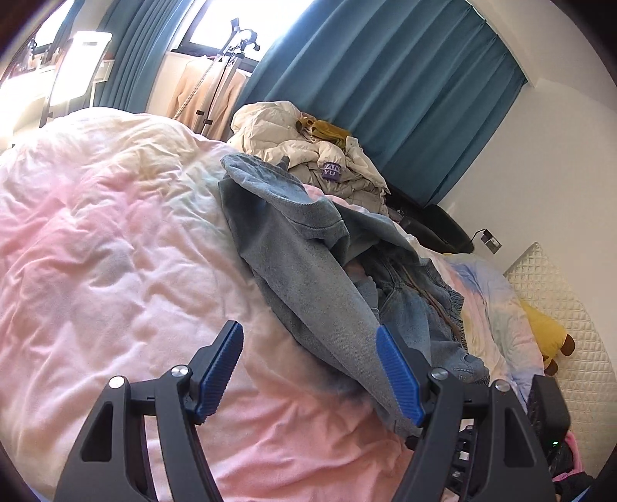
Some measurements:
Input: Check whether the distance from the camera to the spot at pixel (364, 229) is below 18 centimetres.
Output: No.
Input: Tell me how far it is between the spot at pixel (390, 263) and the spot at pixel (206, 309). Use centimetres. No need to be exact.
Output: 36 centimetres.
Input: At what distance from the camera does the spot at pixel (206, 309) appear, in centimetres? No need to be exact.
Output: 23 centimetres.
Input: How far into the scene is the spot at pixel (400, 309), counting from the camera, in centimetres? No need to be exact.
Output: 36 centimetres.
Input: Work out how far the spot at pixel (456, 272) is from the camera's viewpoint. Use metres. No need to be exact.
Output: 0.92 metres.
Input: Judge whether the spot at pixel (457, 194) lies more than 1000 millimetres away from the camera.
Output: Yes.
